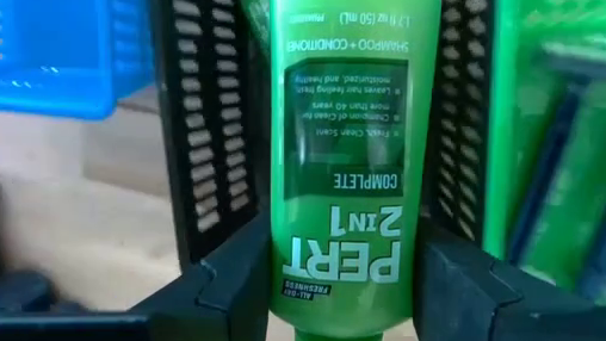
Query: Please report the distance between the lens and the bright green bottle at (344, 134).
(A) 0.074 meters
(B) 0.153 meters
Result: (A)
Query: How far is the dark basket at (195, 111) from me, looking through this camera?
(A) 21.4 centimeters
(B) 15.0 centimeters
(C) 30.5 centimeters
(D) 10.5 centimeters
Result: (B)
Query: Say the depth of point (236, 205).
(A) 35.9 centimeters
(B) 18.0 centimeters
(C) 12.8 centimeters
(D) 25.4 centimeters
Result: (B)
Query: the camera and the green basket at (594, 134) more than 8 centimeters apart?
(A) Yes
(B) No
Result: (A)
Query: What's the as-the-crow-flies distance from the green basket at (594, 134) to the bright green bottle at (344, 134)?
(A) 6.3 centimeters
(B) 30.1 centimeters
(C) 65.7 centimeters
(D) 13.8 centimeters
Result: (D)
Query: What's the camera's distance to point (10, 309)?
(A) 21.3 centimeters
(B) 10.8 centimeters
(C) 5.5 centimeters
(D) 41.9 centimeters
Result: (A)
